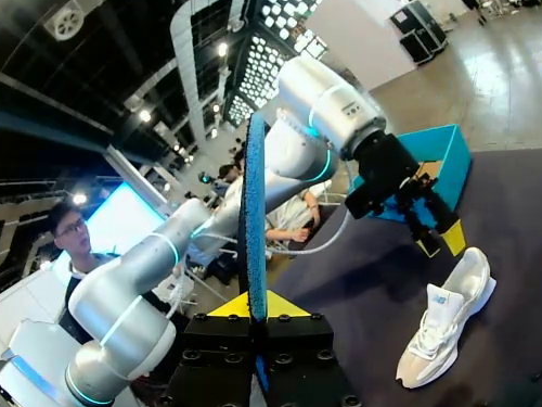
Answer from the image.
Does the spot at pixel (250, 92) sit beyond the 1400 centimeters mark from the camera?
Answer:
No.
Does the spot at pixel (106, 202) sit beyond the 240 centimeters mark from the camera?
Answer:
No.
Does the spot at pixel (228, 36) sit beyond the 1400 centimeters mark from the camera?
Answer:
No.
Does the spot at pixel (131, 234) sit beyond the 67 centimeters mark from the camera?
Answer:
Yes.
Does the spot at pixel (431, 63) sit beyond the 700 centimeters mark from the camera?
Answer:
No.
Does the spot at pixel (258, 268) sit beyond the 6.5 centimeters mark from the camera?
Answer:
Yes.
